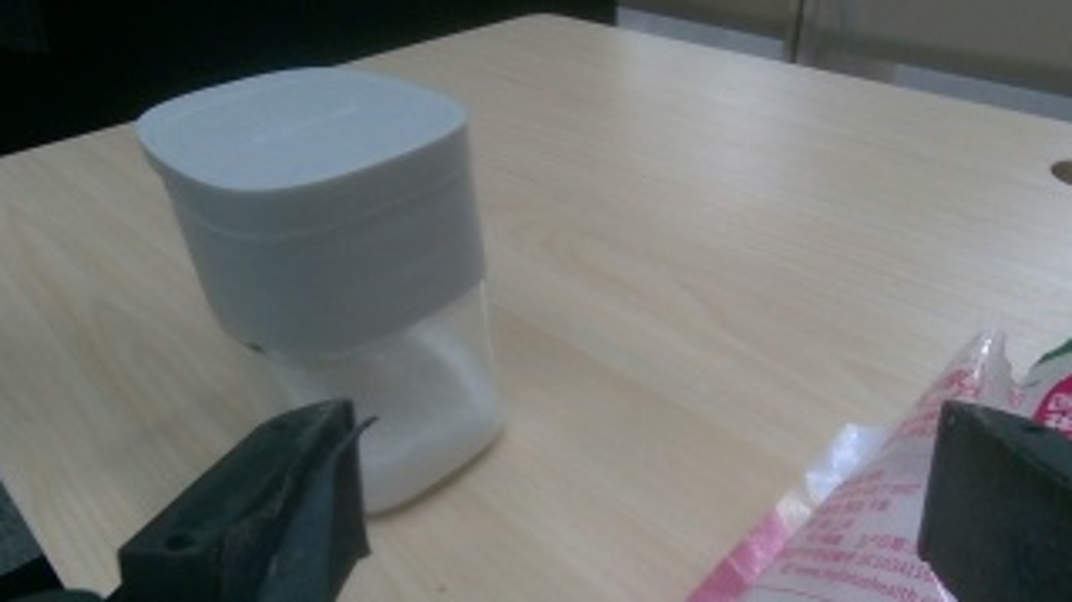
Tell me if the container is wider than 5 in. Answer yes or no. -> No.
Let me know the length of the container. Measure in inches. Round it. Tell me briefly. -> About 5 in.
